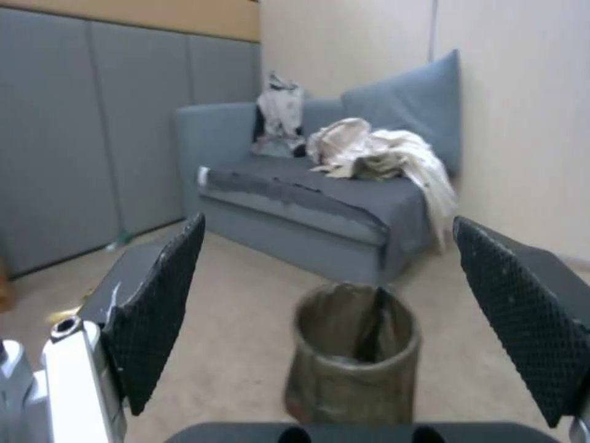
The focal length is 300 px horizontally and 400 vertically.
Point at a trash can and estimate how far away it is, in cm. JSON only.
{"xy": [353, 353], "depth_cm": 72.2}
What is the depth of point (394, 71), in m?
1.694
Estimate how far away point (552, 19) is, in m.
1.258
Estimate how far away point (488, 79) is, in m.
1.427
